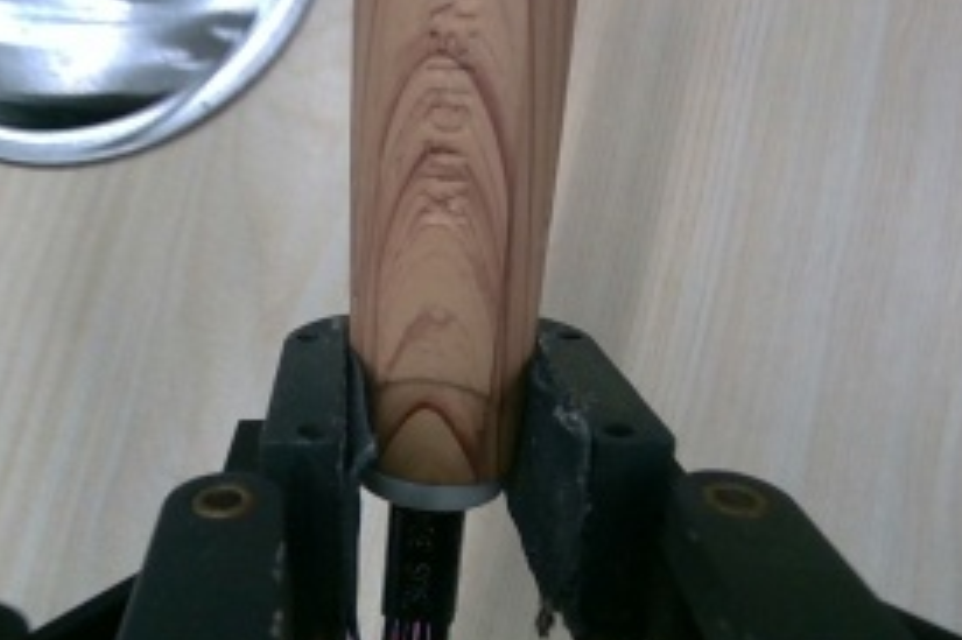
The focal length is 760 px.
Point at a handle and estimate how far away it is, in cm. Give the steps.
Location: (463, 204)
Endpoints: (353, 196), (552, 207)
Span in pixels = √((552 − 353)² + (207 − 196)²) = 199 px
Actual span ≈ 2.3 cm
Depth = focal length × actual span / span in pixels = 760 × 2.3 / 199 = 8.8 cm
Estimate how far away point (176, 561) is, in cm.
6.3
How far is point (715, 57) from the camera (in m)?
0.204
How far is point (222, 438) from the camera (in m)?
0.199
